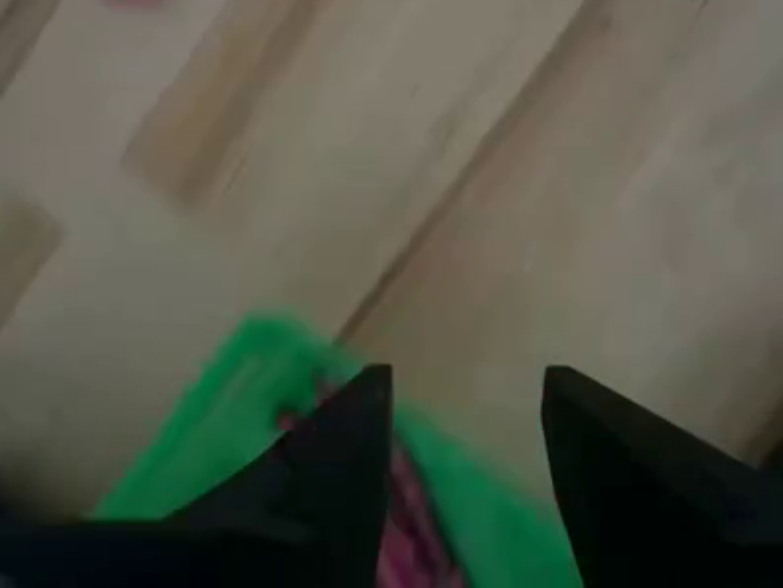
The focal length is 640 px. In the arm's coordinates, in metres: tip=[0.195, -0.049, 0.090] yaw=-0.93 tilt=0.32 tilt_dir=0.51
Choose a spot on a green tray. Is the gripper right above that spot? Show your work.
Green tray: at (503, 533)
Spot straight below the gripper: (432, 335)
Error right in the picture ≈ 0.024 m
Error up in the picture ≈ -0.068 m
Picture right, in the arm's axes = (cos(yaw), sin(yaw)) = (cos(-0.93), sin(-0.93)) = (0.598, -0.802)
Picture up, in the arm's axes = (-sin(yaw), cos(yaw)) = (0.802, 0.598)
Move = error right × picture right + error up × picture up = 0.024 × (0.598, -0.802) + (-0.068) × (0.802, 0.598) = (-0.040, -0.060) m
Target = tip + move = (0.195, -0.049) + (-0.040, -0.060) = (0.155, -0.109) m
Distance to move = √((-0.040)² + (-0.060)²) = 0.072 m
Lined up (within 0.02 m)? 0.072 ≥ 0.02, so no
